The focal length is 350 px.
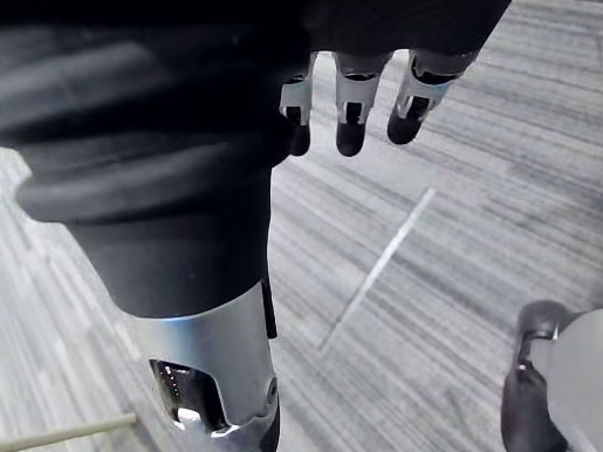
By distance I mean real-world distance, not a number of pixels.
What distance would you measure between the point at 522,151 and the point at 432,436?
1.368 feet

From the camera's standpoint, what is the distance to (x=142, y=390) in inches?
30.83

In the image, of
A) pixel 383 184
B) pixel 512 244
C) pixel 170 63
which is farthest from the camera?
pixel 383 184

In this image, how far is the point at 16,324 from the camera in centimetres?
115.1

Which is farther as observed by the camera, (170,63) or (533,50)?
(533,50)

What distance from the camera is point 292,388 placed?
1.980 feet

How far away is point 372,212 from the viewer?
0.608 metres

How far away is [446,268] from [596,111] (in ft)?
0.926

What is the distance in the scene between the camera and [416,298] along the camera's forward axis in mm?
538

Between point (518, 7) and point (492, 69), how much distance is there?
0.355 feet

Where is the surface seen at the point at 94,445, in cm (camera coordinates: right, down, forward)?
(-49.6, 52.6, 82.1)

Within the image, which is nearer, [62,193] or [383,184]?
[62,193]

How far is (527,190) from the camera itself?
0.497 meters

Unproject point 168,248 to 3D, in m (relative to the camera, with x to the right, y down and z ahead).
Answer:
(-0.021, 0.003, 0.054)

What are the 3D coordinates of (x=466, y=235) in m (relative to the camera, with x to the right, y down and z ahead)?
(0.241, 0.015, 0.524)

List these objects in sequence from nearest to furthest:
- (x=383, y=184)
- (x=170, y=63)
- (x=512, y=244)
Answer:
(x=170, y=63) → (x=512, y=244) → (x=383, y=184)

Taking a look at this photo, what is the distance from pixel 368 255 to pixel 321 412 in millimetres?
266

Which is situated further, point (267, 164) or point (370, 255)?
point (370, 255)

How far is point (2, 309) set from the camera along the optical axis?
1.227m

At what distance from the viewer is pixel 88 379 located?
89.3 centimetres

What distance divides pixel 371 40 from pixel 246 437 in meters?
0.091

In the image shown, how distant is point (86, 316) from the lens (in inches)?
38.04

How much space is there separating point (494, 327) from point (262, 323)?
1.648ft
